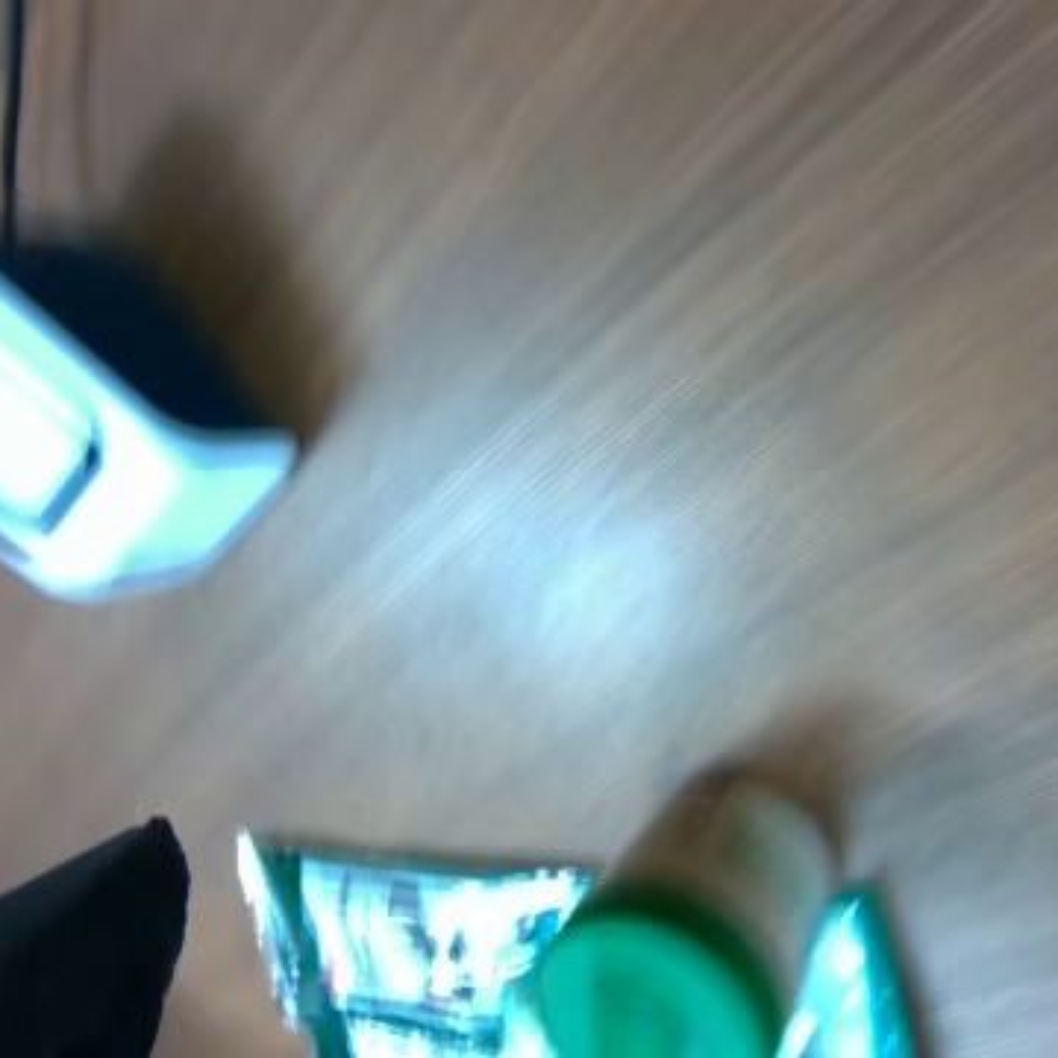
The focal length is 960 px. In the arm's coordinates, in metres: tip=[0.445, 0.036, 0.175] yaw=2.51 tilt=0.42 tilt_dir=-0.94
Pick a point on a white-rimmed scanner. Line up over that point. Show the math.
White-rimmed scanner: pixel (22, 383)
Spot straight below the gripper: (919, 465)
Error right in the picture ≈ -0.259 m
Error up in the picture ≈ 0.016 m
Picture right, in the arm's axes = (cos(yaw), sin(yaw)) = (cos(2.51), sin(2.51)) = (-0.807, 0.590)
Picture up, in the arm's axes = (-sin(yaw), cos(yaw)) = (-0.590, -0.807)
Move = error right * picture right + error up * picture up = -0.259 * (-0.807, 0.590) + 0.016 * (-0.590, -0.807) = (0.200, -0.166) m
New position = tip + move = (0.445, 0.036) + (0.200, -0.166) = (0.645, -0.130) m
Distance to move = sqrt(0.200^2 + (-0.166)^2) = 0.260 m
Lined up before the move (within 0.02 m)? 0.260 >= 0.02, so no
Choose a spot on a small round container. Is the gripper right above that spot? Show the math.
Small round container: pixel (683, 944)
Spot straight below the gripper: (919, 465)
Error right in the picture ≈ -0.037 m
Error up in the picture ≈ -0.107 m
Picture right, in the arm's axes = (cos(yaw), sin(yaw)) = (cos(2.51), sin(2.51)) = (-0.807, 0.590)
Picture up, in the arm's axes = (-sin(yaw), cos(yaw)) = (-0.590, -0.807)
Move = error right * picture right + error up * picture up = -0.037 * (-0.807, 0.590) + (-0.107) * (-0.590, -0.807) = (0.093, 0.065) m
New position = tip + move = (0.445, 0.036) + (0.093, 0.065) = (0.538, 0.101) m
Distance to move = sqrt(0.093^2 + 0.065^2) = 0.113 m
Lined up (within 0.02 m)? 0.113 >= 0.02, so no
